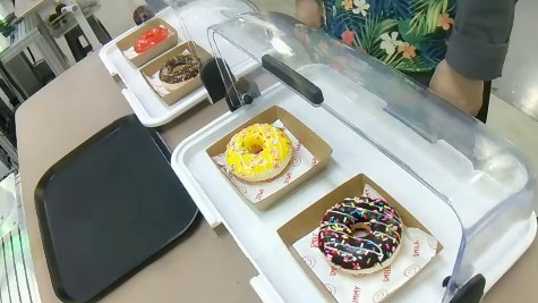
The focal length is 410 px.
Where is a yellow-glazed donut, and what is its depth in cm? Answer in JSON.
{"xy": [258, 151], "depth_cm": 57.4}
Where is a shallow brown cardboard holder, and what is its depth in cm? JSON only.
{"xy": [274, 114], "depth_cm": 61.3}
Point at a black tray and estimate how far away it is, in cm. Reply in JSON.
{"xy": [116, 208], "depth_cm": 61.6}
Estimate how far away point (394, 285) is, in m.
0.415
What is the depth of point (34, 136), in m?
0.840
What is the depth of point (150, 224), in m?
0.576
